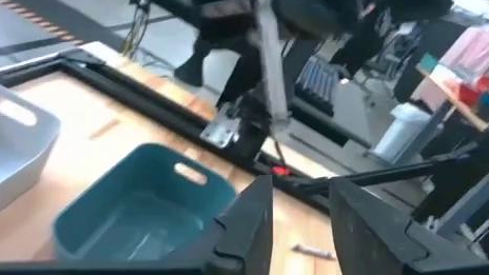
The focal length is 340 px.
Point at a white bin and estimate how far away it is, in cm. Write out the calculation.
Pixel: (412, 118)
Edges: (376, 154), (417, 107)
Apparent size = √((417 - 376)² + (154 - 107)²) = 62 px
Actual size ≈ 64.3 cm
Distance from the camera = focal length · actual size / apparent size = 340 · 64.3 / 62 = 352.6 cm
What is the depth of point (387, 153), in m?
3.630
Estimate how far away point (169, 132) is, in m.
0.627
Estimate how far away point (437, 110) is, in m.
3.338
